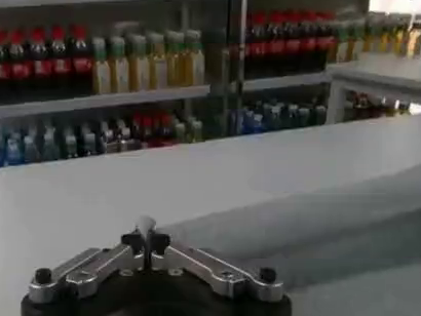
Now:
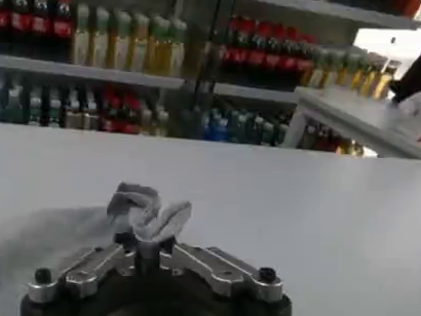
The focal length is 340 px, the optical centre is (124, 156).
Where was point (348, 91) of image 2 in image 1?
[383, 55]
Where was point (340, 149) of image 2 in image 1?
[385, 114]
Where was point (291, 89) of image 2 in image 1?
[319, 69]
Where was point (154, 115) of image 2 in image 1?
[187, 126]
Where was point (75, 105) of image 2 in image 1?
[109, 134]
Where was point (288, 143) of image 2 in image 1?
[331, 122]
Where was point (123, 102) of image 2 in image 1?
[154, 120]
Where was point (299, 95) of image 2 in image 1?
[331, 72]
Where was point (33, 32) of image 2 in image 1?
[56, 74]
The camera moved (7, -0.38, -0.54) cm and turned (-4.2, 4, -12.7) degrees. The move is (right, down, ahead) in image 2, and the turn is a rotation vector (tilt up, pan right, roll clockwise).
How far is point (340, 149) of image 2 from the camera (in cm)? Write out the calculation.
In image 1: (385, 114)
Lens distortion: small
With the camera's turn undone = (385, 114) rotated by (4.2, -4, 12.7) degrees = (356, 145)
Parallax in x = 356 − 340 = 16 px
Pixels from centre = 356 − 124 = 232 px
Depth = (focal length × move right − pixels from centre × move ahead) ÷ parallax = (340 × 7 − 232 × (-0.54)) ÷ 16 = (2380 − (-125.28)) ÷ 16 = 2505.28 ÷ 16 = 156.6 cm
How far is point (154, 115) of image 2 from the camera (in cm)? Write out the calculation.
In image 1: (187, 126)
Lens distortion: small
With the camera's turn undone = (187, 126) rotated by (4.2, -4, 12.7) degrees = (171, 113)
Parallax in x = 171 − 154 = 17 px
Pixels from centre = 171 − 124 = 47 px
Depth = (focal length × move right − pixels from centre × move ahead) ÷ parallax = (340 × 7 − 47 × (-0.54)) ÷ 17 = (2380 − (-25.38)) ÷ 17 = 2405.38 ÷ 17 = 141.5 cm
